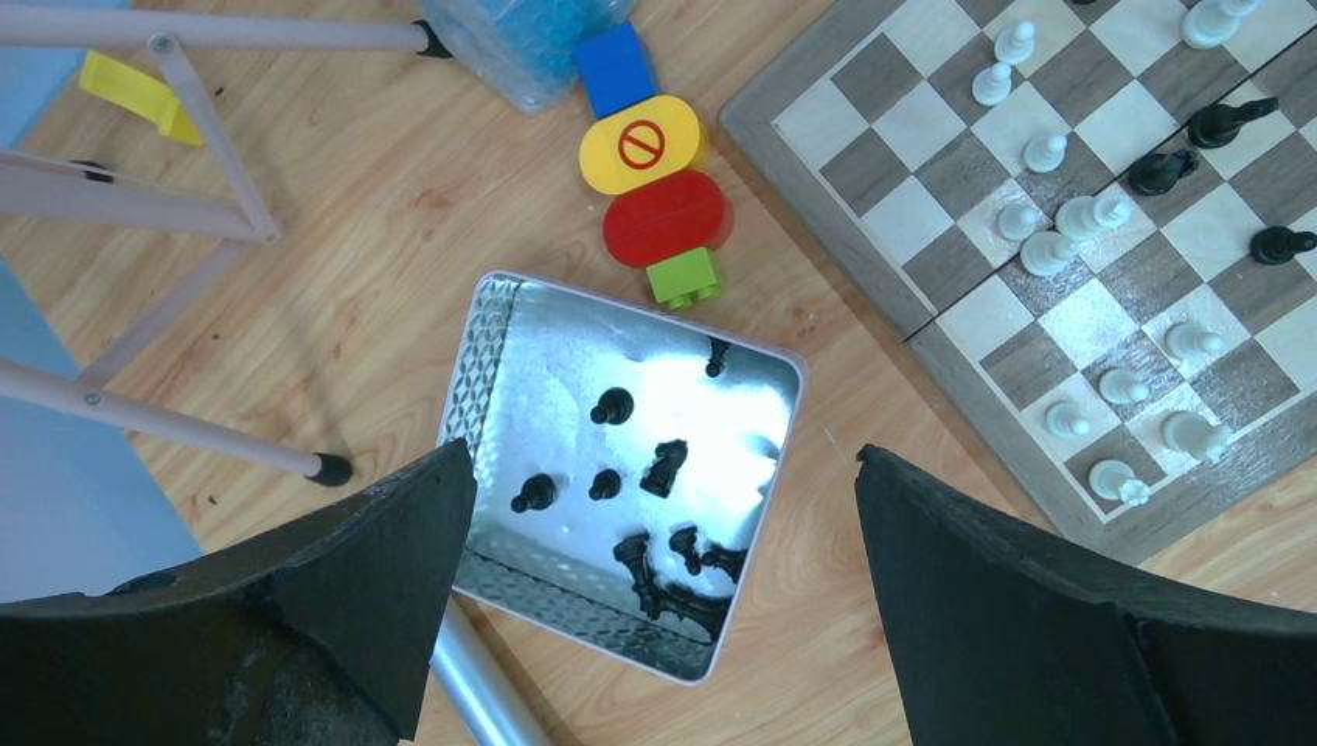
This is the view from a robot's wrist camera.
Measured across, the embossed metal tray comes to 0.18 metres.
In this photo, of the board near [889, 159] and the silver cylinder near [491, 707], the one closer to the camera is the board.
